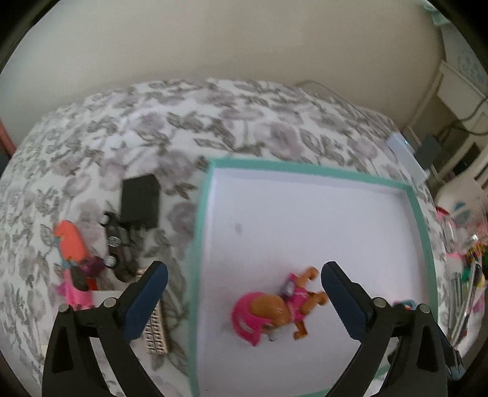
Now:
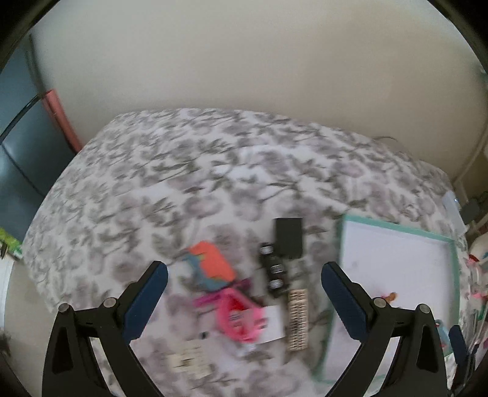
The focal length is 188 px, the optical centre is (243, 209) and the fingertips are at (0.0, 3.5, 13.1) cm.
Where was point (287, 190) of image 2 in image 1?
[152, 147]
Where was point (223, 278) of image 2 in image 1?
[74, 260]
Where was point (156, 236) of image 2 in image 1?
[42, 226]
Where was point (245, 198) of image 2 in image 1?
[110, 167]
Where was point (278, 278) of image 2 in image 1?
[112, 254]
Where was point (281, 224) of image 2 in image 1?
[127, 186]
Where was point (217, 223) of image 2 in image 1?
[83, 200]
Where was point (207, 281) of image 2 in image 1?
[65, 265]
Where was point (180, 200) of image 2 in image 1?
[62, 184]
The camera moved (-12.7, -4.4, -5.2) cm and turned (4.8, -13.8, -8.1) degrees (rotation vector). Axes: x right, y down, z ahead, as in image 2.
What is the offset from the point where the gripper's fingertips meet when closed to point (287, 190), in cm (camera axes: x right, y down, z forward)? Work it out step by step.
Match in image 1: (152, 147)
Lens distortion: too large to triangulate
Estimated depth ≈ 30.5 cm
Right of the camera ≈ 7.3 cm
Down from the camera ≈ -3.3 cm
From the fingertips = (right, down, depth) − fingertips = (7.3, -3.3, 30.5) − (0.0, 3.5, 13.1) = (7.3, -6.8, 17.4) cm
Between the fingers? no
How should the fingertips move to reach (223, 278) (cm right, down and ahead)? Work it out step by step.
Match in image 1: (74, 260)
Lens distortion: too large to triangulate
Estimated depth ≈ 22.4 cm
Right of the camera ≈ -2.4 cm
Down from the camera ≈ 8.7 cm
From the fingertips = (right, down, depth) − fingertips = (-2.4, 8.7, 22.4) − (0.0, 3.5, 13.1) = (-2.4, 5.2, 9.3) cm
Between the fingers? no
